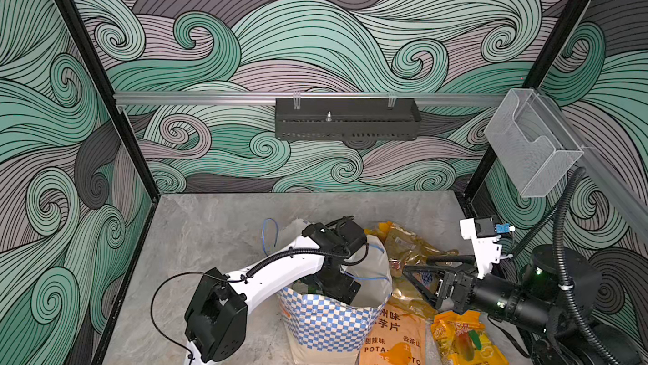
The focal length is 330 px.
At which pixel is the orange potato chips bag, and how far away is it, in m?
(396, 335), 0.866 m
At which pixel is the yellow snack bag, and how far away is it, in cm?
(462, 339), 84.8 cm
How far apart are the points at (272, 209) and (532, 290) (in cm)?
88.6
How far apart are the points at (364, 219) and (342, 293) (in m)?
0.485
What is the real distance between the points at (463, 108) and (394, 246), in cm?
48.7
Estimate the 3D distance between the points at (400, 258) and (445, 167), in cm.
47.8
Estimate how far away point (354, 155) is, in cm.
118.1
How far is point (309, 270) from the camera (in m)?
0.602
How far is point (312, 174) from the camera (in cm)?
122.4
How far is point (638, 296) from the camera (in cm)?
66.9
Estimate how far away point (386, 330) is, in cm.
88.2
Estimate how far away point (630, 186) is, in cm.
68.3
